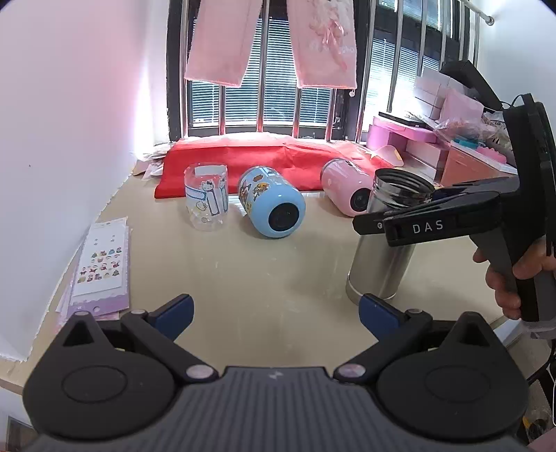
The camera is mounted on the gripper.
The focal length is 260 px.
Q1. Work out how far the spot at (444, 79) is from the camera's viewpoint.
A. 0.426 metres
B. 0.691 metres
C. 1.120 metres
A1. B

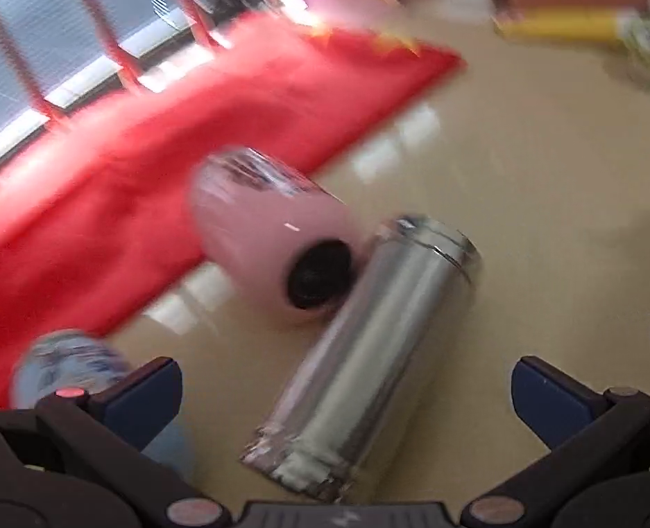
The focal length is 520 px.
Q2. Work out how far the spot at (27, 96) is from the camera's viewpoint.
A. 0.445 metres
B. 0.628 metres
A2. B

